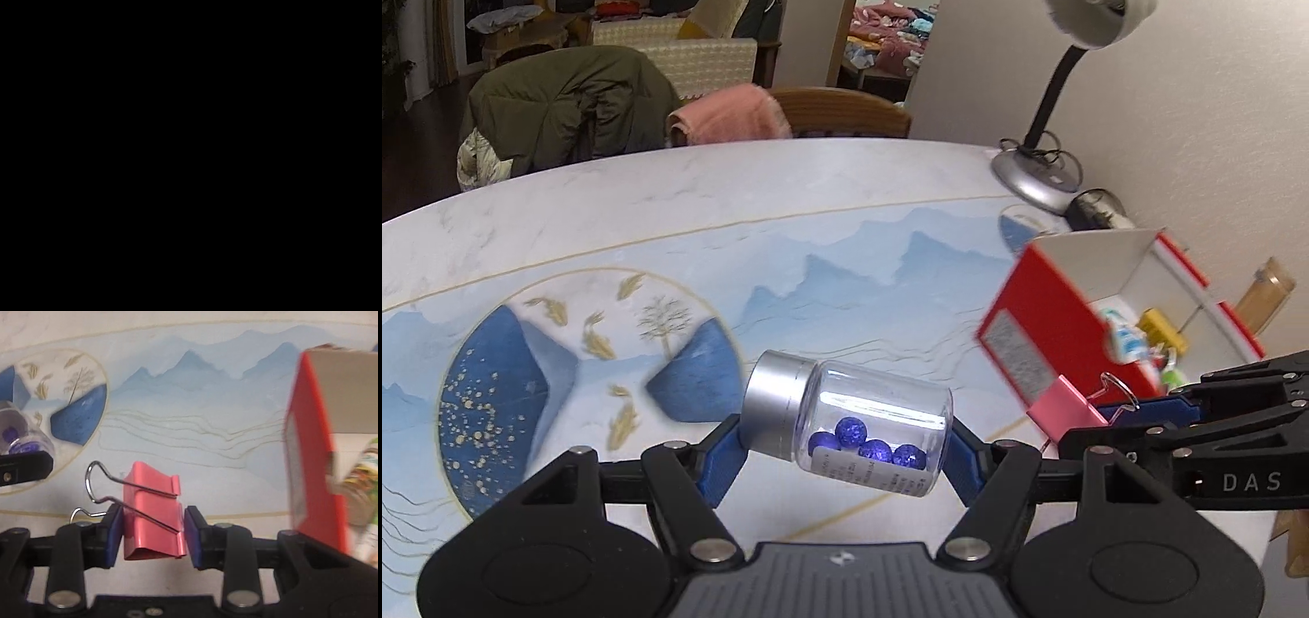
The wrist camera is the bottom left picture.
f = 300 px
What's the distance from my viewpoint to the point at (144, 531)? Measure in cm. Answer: 12.8 cm.
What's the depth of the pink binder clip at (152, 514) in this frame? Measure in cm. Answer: 13.5 cm.
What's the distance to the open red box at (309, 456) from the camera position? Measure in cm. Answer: 21.7 cm.
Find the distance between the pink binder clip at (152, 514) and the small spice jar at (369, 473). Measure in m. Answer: 0.198 m.
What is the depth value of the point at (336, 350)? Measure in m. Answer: 0.213 m.
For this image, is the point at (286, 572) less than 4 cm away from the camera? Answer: Nope.
